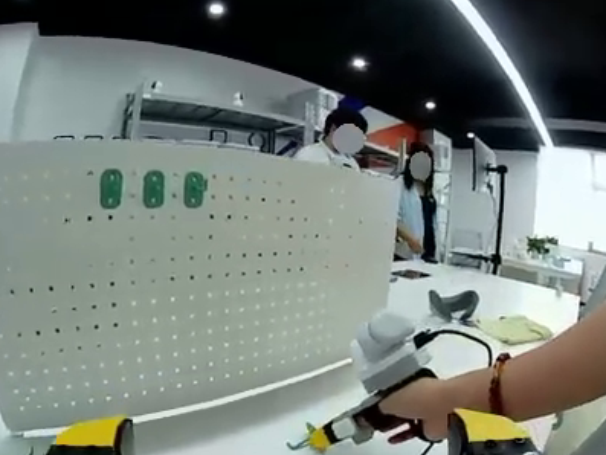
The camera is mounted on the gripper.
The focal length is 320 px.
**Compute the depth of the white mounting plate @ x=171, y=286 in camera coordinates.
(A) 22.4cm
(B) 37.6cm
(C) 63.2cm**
B

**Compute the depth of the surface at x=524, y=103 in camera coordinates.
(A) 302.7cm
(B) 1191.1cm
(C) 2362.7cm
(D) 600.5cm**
A

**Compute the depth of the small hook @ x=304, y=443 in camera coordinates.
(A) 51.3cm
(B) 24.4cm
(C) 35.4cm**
C

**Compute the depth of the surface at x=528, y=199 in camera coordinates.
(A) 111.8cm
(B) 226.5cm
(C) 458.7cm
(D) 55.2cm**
C

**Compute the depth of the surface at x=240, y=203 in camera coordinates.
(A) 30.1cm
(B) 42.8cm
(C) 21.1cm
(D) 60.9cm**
B

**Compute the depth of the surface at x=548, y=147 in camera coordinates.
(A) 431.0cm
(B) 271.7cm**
A

